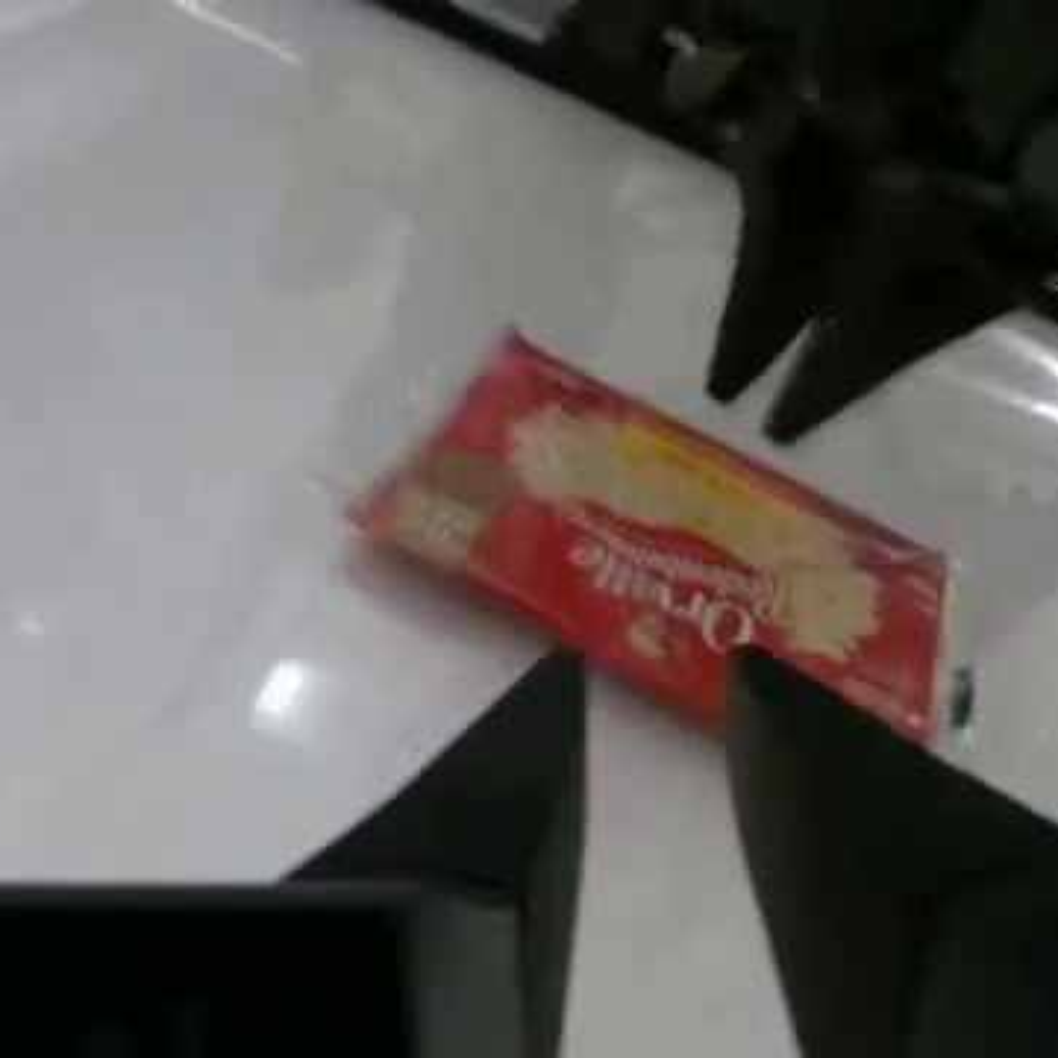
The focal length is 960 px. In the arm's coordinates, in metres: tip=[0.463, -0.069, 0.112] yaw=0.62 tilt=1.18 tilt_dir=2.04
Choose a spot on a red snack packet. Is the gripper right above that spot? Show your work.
Red snack packet: pixel (615, 527)
Going straight down, the gripper lands at: (433, 1016)
Offset right in the image ~ 0.032 m
Offset up in the image ~ 0.120 m
Image right, in the arm's axes = (cos(yaw), sin(yaw)) = (cos(0.62), sin(0.62)) = (0.814, 0.581)
Image up, in the arm's axes = (-sin(yaw), cos(yaw)) = (-0.581, 0.814)
Move = offset right * image right + offset up * image up = 0.032 * (0.814, 0.581) + 0.120 * (-0.581, 0.814) = (-0.044, 0.116) m
Target = tip + move = (0.463, -0.069) + (-0.044, 0.116) = (0.419, 0.047) m
Length of the move = sqrt((-0.044)**2 + 0.116**2) = 0.124 m
Lined up (within 0.02 m)? 0.124 >= 0.02, so no
